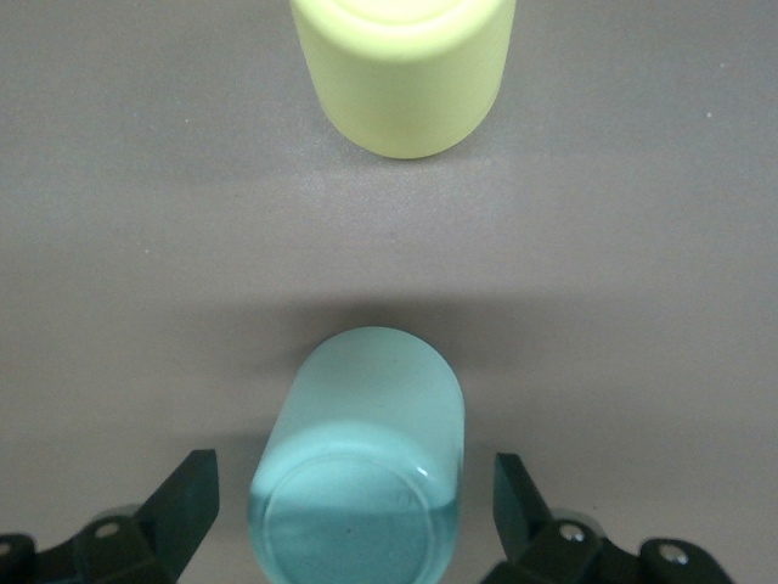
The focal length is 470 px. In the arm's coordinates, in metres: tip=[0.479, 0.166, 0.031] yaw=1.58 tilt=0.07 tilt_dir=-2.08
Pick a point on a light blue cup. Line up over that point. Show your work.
Light blue cup: pixel (355, 486)
Spot straight below the gripper: (361, 465)
Offset right in the image ≈ 0.004 m
Offset up in the image ≈ 0.015 m (measured in the arm's xy plane; from this camera angle, the point appears below the landing spot)
Image right, in the arm's axes = (cos(yaw), sin(yaw)) = (cos(1.58), sin(1.58)) = (-0.009, 1.000)
Image up, in the arm's axes = (-sin(yaw), cos(yaw)) = (-1.000, -0.009)
Move = offset right × image right + offset up × image up = 0.004 × (-0.009, 1.000) + 0.015 × (-1.000, -0.009) = (-0.015, 0.004) m
Goal = tip + move = (0.479, 0.166) + (-0.015, 0.004) = (0.464, 0.170) m
Distance to move = √((-0.015)² + 0.004²) = 0.016 m
Already lined up (within 0.02 m)? 0.016 < 0.02, so yes
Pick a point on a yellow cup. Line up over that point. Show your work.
Yellow cup: pixel (406, 72)
Spot straight below the gripper: (361, 465)
Offset right in the image ≈ 0.018 m
Offset up in the image ≈ 0.118 m
Image right, in the arm's axes = (cos(yaw), sin(yaw)) = (cos(1.58), sin(1.58)) = (-0.009, 1.000)
Image up, in the arm's axes = (-sin(yaw), cos(yaw)) = (-1.000, -0.009)
Move = offset right × image right + offset up × image up = 0.018 × (-0.009, 1.000) + 0.118 × (-1.000, -0.009) = (-0.118, 0.017) m
Goal = tip + move = (0.479, 0.166) + (-0.118, 0.017) = (0.361, 0.183) m
Distance to move = √((-0.118)² + 0.017²) = 0.119 m
Already lined up (within 0.02 m)? 0.119 ≥ 0.02, so no
